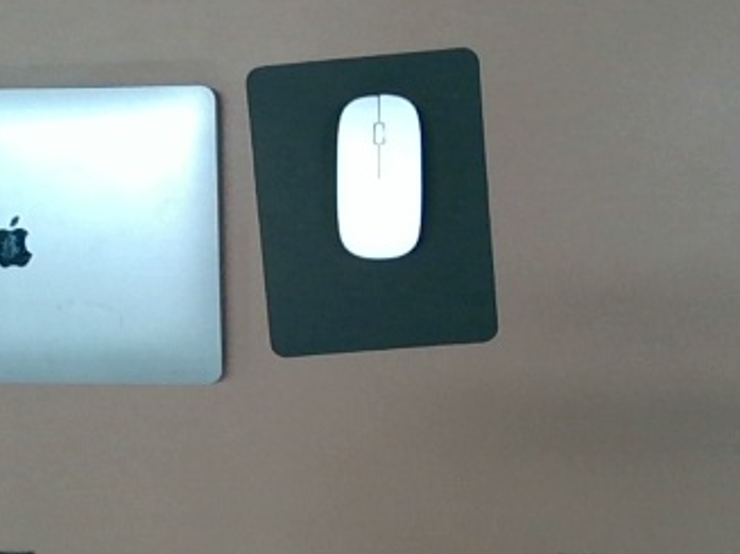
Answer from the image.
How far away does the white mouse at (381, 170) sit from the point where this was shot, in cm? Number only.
60.7
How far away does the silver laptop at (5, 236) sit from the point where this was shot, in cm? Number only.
63.0
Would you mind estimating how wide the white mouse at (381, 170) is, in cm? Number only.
5.8
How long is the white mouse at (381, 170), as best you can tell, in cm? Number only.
11.3
